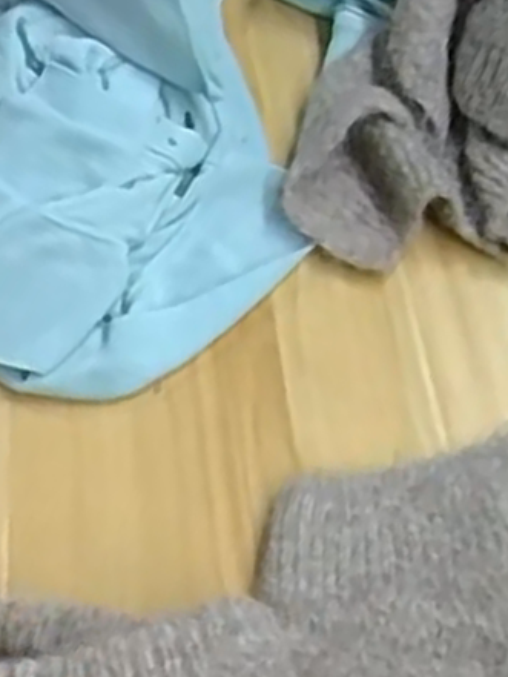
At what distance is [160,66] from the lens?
63.2 cm

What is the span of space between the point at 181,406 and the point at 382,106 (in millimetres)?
208

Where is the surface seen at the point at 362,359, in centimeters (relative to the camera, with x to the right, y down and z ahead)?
(5.8, 1.1, 58.0)

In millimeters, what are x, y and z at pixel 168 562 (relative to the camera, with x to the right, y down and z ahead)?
(-41, 109, 553)

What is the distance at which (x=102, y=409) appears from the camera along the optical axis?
56.5cm

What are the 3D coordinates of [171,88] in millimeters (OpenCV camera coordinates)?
(-49, -149, 642)

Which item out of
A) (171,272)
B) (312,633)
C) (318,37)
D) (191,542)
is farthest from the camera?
(318,37)

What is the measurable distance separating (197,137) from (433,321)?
173mm

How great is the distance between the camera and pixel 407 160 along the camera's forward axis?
1.989ft

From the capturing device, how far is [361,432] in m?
0.558

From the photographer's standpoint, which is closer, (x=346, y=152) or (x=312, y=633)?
(x=312, y=633)

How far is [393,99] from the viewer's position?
0.627m

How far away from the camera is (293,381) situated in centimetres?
57.9

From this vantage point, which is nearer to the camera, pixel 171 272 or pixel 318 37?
pixel 171 272

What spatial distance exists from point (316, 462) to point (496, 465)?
8.9 cm

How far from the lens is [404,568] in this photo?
51.2cm

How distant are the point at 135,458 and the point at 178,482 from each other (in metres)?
0.025

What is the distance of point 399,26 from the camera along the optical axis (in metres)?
0.648

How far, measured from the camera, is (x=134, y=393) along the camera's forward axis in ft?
1.872

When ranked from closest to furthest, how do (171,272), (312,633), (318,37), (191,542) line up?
(312,633), (191,542), (171,272), (318,37)

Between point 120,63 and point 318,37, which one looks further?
point 318,37

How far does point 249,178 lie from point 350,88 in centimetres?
8.6

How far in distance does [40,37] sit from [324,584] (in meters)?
0.340
